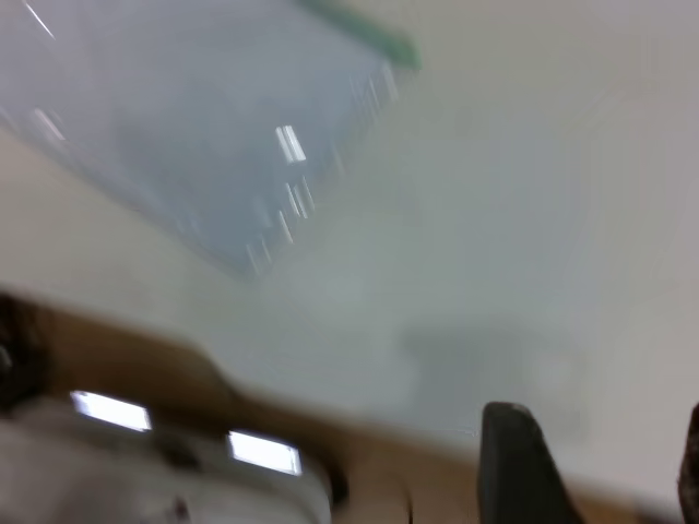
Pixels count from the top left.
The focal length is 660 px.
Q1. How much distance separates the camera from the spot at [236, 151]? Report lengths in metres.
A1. 0.55

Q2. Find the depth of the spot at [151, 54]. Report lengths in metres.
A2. 0.56

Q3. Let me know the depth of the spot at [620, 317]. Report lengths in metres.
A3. 0.52

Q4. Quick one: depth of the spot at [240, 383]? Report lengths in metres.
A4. 0.53

